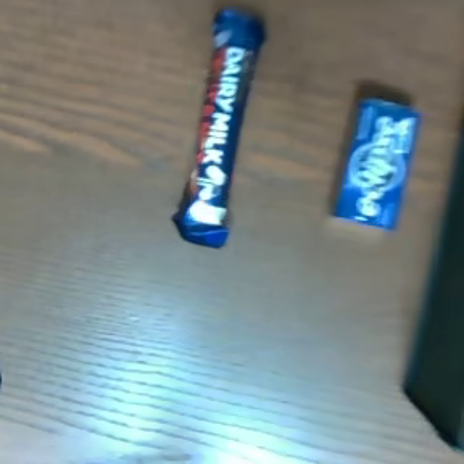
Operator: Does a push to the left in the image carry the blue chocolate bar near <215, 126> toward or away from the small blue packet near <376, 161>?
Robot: away from
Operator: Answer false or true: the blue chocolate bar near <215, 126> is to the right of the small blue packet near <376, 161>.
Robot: false
